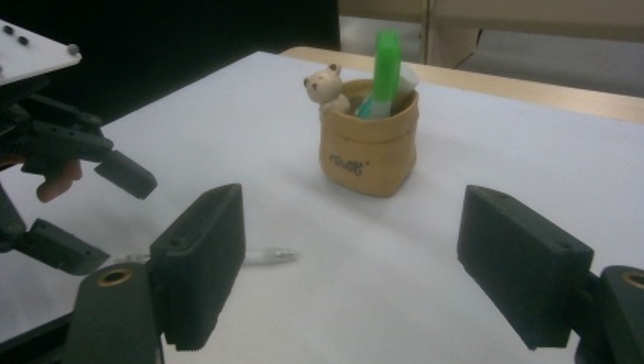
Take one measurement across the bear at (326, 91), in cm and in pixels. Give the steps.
Physical size ≈ 2.7 cm
Edges: (321, 71), (330, 108)
Size in the image = √((330 − 321)² + (108 − 71)²) = 38 px
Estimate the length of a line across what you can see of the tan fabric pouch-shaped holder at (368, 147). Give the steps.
Physical size ≈ 7.4 cm
Edges: (321, 135), (413, 141)
Size in the image = √((413 − 321)² + (141 − 135)²) = 92 px
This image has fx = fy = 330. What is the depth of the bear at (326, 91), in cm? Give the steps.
Depth = focal length × physical size ÷ size in the image = 330 × 2.7 ÷ 38 = 23.4 cm
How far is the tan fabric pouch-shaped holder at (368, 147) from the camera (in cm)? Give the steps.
Depth = focal length × physical size ÷ size in the image = 330 × 7.4 ÷ 92 = 26.5 cm
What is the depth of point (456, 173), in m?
0.291
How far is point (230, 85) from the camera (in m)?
0.512
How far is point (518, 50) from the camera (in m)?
2.043
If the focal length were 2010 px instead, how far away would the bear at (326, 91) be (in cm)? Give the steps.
Depth = focal length × physical size ÷ size in the image = 2010 × 2.7 ÷ 38 = 142.8 cm
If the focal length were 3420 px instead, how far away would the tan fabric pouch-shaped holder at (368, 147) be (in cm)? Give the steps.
Depth = focal length × physical size ÷ size in the image = 3420 × 7.4 ÷ 92 = 275.1 cm
